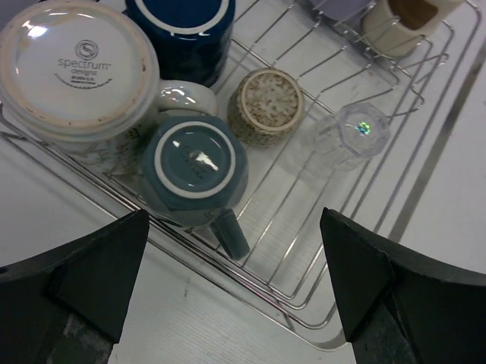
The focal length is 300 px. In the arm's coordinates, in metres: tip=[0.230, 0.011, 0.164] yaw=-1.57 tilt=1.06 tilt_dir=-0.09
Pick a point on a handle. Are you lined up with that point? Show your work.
Handle: at (225, 227)
Where the gripper would land if lowered straight down: (216, 238)
Error right in the picture: about 0.005 m
Error up in the picture: about 0.007 m
Picture right, in the arm's axes = (cos(yaw), sin(yaw)) = (cos(-1.57), sin(-1.57)) = (0.001, -1.000)
Picture up, in the arm's axes = (-sin(yaw), cos(yaw)) = (1.000, 0.001)
Move = error right * picture right + error up * picture up = 0.005 * (0.001, -1.000) + 0.007 * (1.000, 0.001) = (0.007, -0.005) m
New position = tip + move = (0.230, 0.011) + (0.007, -0.005) = (0.237, 0.006) m
Length of the move = sqrt(0.007^2 + (-0.005)^2) = 0.009 m
Lined up (within 0.02 m)? 0.009 < 0.02, so yes
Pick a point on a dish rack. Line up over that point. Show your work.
Dish rack: at (282, 280)
Where the gripper would land if lowered straight down: (216, 238)
Error right in the picture: about 0.078 m
Error up in the picture: about -0.041 m
Picture right, in the arm's axes = (cos(yaw), sin(yaw)) = (cos(-1.57), sin(-1.57)) = (0.001, -1.000)
Picture up, in the arm's axes = (-sin(yaw), cos(yaw)) = (1.000, 0.001)
Move = error right * picture right + error up * picture up = 0.078 * (0.001, -1.000) + (-0.041) * (1.000, 0.001) = (-0.041, -0.078) m
New position = tip + move = (0.230, 0.011) + (-0.041, -0.078) = (0.189, -0.067) m
Length of the move = sqrt((-0.041)^2 + (-0.078)^2) = 0.088 m
Lined up before the move (within 0.02 m)? 0.088 >= 0.02, so no
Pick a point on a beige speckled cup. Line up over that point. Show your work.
Beige speckled cup: at (266, 106)
Where the gripper would land if lowered straight down: (216, 238)
Error right in the picture: about 0.042 m
Error up in the picture: about 0.119 m
Picture right, in the arm's axes = (cos(yaw), sin(yaw)) = (cos(-1.57), sin(-1.57)) = (0.001, -1.000)
Picture up, in the arm's axes = (-sin(yaw), cos(yaw)) = (1.000, 0.001)
Move = error right * picture right + error up * picture up = 0.042 * (0.001, -1.000) + 0.119 * (1.000, 0.001) = (0.119, -0.042) m
New position = tip + move = (0.230, 0.011) + (0.119, -0.042) = (0.349, -0.031) m
Length of the move = sqrt(0.119^2 + (-0.042)^2) = 0.126 m
Lined up before the move (within 0.02 m)? 0.126 >= 0.02, so no
